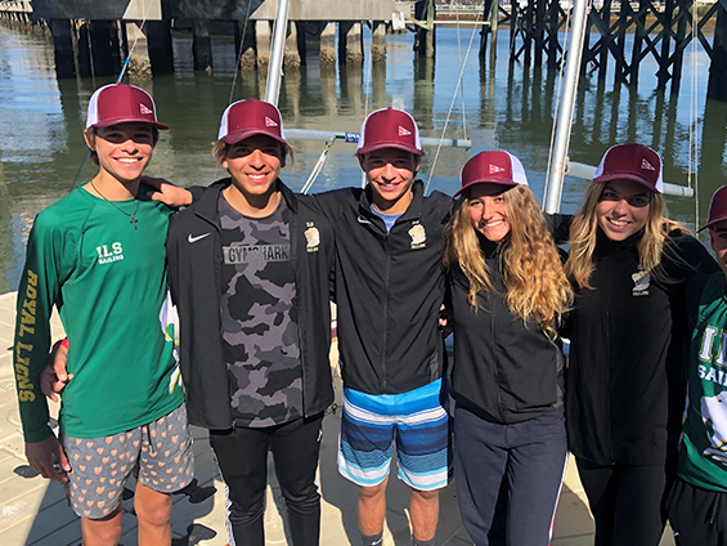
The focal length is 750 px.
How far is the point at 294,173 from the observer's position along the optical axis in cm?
1453

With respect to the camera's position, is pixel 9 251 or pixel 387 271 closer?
pixel 387 271

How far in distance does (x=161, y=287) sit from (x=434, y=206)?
0.92 meters

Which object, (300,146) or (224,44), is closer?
(300,146)

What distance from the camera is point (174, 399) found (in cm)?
246

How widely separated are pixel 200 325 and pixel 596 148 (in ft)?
56.8

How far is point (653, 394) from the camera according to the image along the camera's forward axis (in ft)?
7.03

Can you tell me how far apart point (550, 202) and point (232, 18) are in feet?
86.2

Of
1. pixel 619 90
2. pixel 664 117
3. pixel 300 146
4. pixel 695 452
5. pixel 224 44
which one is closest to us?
pixel 695 452

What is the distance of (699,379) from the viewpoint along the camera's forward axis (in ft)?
6.69

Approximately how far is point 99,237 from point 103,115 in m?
0.36

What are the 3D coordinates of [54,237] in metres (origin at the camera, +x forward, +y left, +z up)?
(2.19, 0.87, 0.10)

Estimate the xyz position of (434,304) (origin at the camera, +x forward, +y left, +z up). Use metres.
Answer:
(2.48, -0.24, -0.11)

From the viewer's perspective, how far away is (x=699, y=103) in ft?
81.2

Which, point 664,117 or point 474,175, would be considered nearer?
point 474,175

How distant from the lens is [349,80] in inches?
1238

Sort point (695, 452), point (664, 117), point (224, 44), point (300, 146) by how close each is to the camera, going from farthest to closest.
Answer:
point (224, 44) → point (664, 117) → point (300, 146) → point (695, 452)

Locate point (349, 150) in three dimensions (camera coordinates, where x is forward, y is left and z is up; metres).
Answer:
(17.05, 0.31, 2.76)

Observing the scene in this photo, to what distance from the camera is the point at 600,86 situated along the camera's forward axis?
28.2 meters

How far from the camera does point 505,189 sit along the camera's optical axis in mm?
2324

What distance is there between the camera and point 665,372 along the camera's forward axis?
2.14m

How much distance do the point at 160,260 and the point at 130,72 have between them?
28.0m

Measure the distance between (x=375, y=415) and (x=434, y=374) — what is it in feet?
0.80
